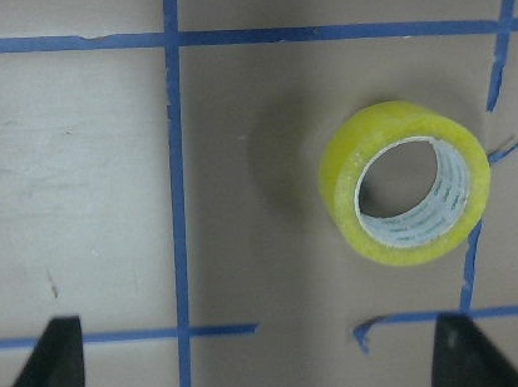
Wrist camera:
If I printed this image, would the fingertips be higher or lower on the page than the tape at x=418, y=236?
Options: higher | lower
lower
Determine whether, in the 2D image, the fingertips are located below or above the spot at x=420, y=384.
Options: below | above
above
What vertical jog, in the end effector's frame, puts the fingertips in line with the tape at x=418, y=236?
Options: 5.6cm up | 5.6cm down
5.6cm down
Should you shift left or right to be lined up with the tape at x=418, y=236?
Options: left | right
right
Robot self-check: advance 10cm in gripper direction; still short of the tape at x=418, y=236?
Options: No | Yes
Yes
